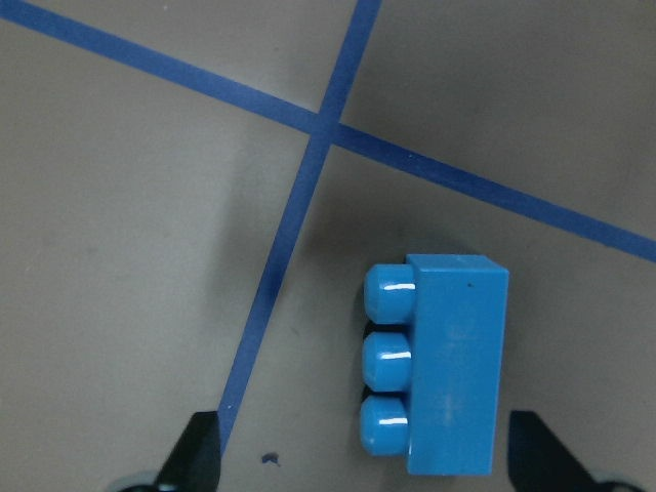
### What's the distance to point [152, 381] from the camera position?
a: 12.2 centimetres
b: 3.3 centimetres
c: 6.4 centimetres
d: 23.3 centimetres
d

### Give me the range from the camera to point [179, 453].
a: 12.0 centimetres
b: 7.5 centimetres
a

### Report the depth value at point [297, 270].
a: 48.0 centimetres
b: 102.6 centimetres
c: 218.9 centimetres
d: 22.5 centimetres
d

### the depth at point [99, 15]?
a: 33.9 centimetres
b: 20.2 centimetres
b

### Give me the direct distance from point [425, 333] to point [131, 284].
a: 44.9 centimetres
b: 81.2 centimetres
c: 24.8 centimetres
d: 13.7 centimetres
d

### I'd like the distance from the camera to point [425, 333].
a: 20.1 centimetres
b: 4.7 centimetres
c: 9.8 centimetres
d: 41.4 centimetres
a

### the camera and point [131, 284] more than 40 centimetres apart?
a: Yes
b: No
b

